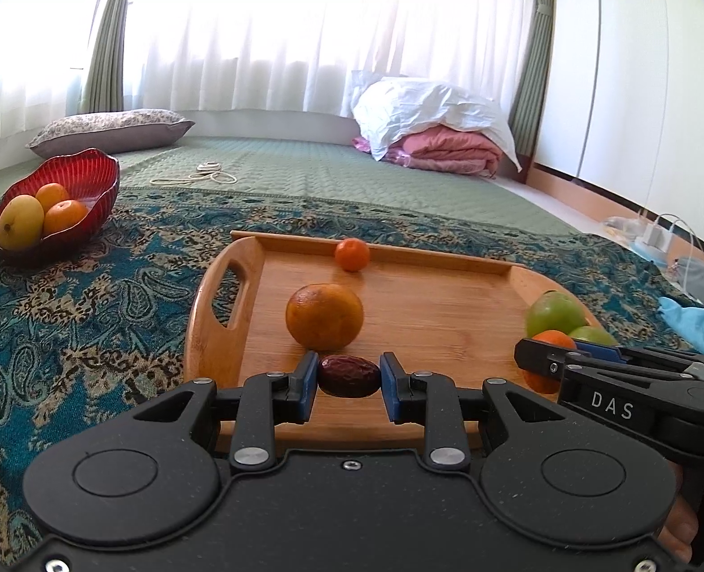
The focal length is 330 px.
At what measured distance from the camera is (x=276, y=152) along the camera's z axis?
1.103 metres

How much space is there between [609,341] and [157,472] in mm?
279

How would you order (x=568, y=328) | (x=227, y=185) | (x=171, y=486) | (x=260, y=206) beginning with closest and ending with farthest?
(x=171, y=486), (x=568, y=328), (x=260, y=206), (x=227, y=185)

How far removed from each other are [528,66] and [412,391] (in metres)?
2.002

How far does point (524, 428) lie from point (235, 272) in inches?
10.45

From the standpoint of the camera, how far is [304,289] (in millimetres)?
216

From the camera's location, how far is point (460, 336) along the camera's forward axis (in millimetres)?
275

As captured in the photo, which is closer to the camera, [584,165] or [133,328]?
[133,328]

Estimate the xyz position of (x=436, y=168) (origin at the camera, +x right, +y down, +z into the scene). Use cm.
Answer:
(34.1, -47.3, 126.5)

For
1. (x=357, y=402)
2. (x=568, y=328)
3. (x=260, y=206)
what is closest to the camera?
(x=357, y=402)

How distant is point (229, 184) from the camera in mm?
604

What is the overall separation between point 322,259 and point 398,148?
1071mm

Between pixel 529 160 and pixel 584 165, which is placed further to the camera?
pixel 529 160

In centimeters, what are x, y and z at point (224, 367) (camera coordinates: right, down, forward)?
(-7.8, 5.0, 19.0)

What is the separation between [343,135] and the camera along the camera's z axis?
5.056ft

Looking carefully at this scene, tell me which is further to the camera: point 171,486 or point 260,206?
point 260,206

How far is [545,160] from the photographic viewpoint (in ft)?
4.629

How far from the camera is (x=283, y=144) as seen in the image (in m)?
1.385

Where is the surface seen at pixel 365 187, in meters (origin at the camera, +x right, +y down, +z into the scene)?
(0.033, -0.243, 0.798)

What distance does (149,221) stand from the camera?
394 millimetres

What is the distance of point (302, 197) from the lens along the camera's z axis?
580mm

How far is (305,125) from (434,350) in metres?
1.509

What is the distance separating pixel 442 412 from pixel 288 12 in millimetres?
1728
